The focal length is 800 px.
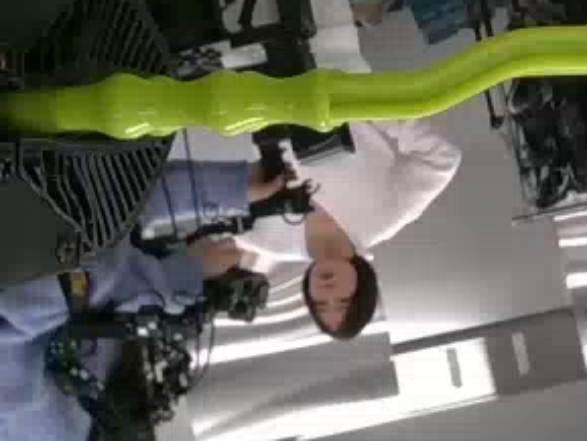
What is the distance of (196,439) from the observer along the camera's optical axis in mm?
4202

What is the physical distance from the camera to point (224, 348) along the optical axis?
4090 mm

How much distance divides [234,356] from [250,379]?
13.7 cm

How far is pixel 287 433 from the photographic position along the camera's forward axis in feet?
13.518

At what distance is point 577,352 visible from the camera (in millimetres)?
3854

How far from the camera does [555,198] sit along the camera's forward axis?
330.1cm

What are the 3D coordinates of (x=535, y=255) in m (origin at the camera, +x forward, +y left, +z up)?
(3.849, -1.184, -0.174)

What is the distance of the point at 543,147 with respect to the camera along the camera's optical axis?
324.7 centimetres

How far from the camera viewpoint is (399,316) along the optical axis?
3984mm

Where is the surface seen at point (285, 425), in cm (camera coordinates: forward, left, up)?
(411.8, 2.2, -99.1)

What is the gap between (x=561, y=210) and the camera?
3.632 meters

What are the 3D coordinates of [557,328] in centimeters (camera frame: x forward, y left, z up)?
(385.4, -128.8, -52.9)

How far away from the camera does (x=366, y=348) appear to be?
4.009 metres
